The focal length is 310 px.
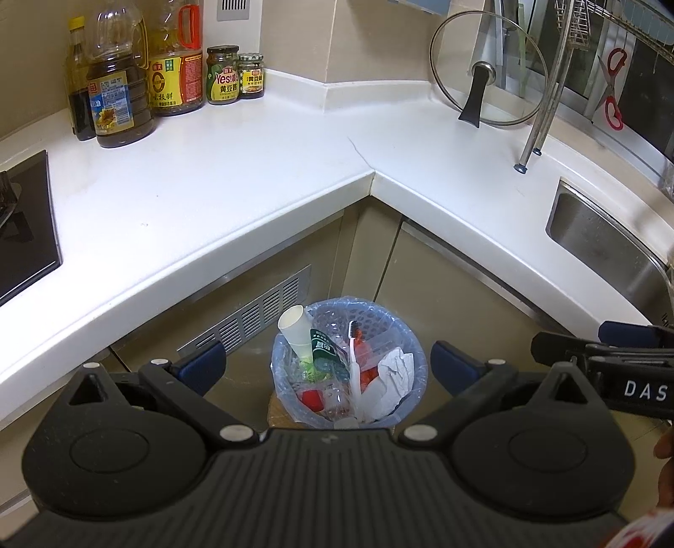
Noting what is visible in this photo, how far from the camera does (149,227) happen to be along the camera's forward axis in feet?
0.92

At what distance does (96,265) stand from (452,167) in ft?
1.67

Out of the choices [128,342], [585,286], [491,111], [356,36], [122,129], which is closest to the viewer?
[128,342]

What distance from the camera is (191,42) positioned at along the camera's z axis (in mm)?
421

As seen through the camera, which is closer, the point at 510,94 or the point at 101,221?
the point at 101,221

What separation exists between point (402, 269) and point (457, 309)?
11.1 centimetres

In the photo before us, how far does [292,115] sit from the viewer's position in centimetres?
53.3

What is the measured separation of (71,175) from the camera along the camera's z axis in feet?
1.10

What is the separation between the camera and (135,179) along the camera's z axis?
1.106ft

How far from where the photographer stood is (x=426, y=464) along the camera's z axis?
53 mm

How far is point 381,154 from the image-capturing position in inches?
17.93

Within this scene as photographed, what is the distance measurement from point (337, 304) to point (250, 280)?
0.753ft

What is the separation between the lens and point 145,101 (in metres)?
0.39

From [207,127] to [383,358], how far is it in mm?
480

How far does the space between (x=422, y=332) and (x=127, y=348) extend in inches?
18.02

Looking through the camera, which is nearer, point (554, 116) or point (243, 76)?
point (243, 76)

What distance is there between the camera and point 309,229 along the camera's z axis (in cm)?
38.5

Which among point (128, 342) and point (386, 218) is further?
point (386, 218)

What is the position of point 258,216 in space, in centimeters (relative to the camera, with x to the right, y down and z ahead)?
(-7.0, -5.2, 31.1)

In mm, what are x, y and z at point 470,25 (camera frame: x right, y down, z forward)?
(403, -684, 624)

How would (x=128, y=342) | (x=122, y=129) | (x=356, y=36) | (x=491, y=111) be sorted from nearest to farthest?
(x=128, y=342)
(x=122, y=129)
(x=356, y=36)
(x=491, y=111)

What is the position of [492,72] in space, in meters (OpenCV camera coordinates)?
(0.404, -0.481, 0.588)

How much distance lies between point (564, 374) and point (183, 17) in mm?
647
